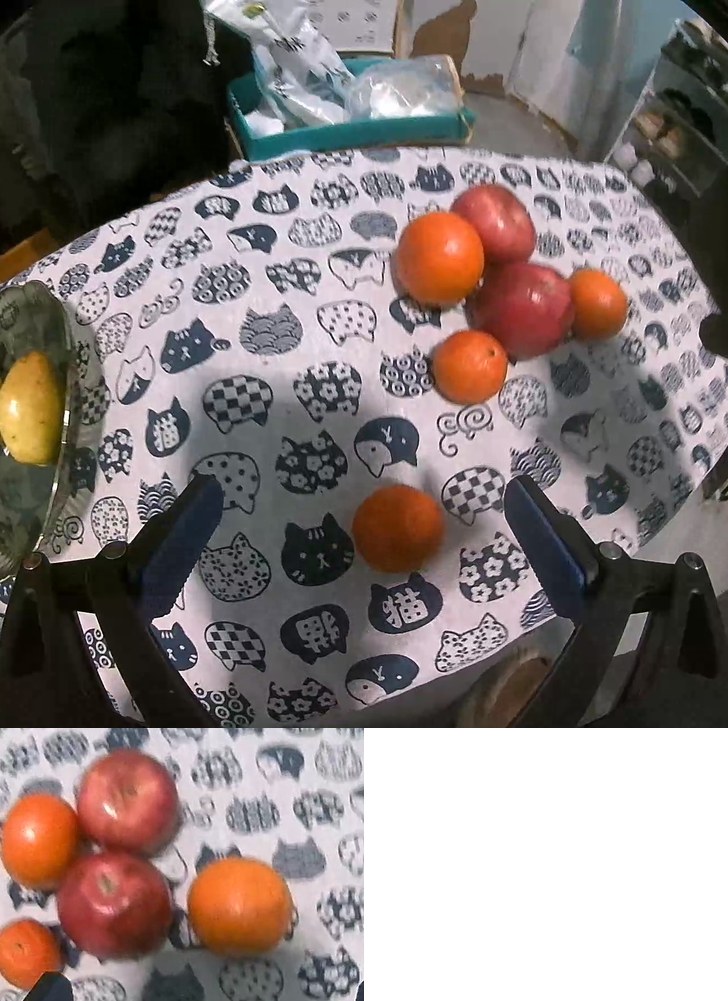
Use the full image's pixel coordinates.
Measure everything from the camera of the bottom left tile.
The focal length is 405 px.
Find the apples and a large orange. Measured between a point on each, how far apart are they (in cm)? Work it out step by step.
Apples: at (113, 905), depth ~ 21.8 cm
Large orange: at (241, 905), depth ~ 22.4 cm
Gap across the image ~ 7.0 cm
Depth gap = 22.4 - 21.8 = 0.6 cm
Distance = sqrt(gap across the image**2 + depth gap**2) = sqrt(7.0**2 + 0.6**2) = 7.0 cm
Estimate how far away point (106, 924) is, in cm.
21.8
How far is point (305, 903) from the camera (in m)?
0.274
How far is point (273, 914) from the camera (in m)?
0.226
